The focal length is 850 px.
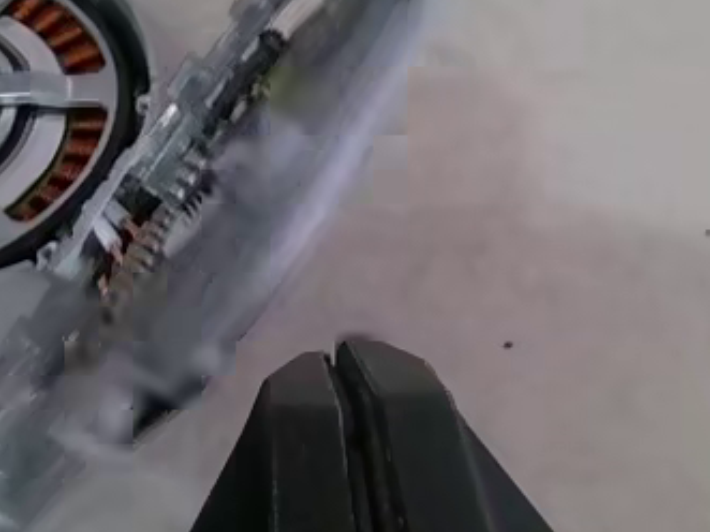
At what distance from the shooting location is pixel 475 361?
0.160m

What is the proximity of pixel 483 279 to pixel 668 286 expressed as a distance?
0.037 m

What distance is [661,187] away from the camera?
188 millimetres

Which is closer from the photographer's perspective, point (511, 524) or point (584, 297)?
point (511, 524)

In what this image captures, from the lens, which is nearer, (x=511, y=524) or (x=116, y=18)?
(x=511, y=524)

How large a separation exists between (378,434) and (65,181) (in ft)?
0.336

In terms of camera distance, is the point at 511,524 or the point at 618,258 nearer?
the point at 511,524

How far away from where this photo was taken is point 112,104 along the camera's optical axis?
0.528 ft

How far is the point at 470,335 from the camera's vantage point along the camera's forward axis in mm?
163

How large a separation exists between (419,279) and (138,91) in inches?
2.64

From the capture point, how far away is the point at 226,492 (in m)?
0.070

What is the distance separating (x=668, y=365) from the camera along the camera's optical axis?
0.165m

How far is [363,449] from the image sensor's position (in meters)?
0.072

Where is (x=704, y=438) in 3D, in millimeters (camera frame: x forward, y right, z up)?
(158, 62, -31)

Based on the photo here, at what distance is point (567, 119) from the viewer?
0.195 metres

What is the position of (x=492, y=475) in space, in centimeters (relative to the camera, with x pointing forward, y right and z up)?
(7.3, 1.2, -1.8)

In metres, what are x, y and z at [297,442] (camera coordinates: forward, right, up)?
(0.070, -0.005, -0.015)

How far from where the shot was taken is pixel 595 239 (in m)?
0.178

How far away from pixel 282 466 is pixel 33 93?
118 mm

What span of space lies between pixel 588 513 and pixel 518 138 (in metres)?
0.083

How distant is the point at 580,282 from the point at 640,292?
0.012 m
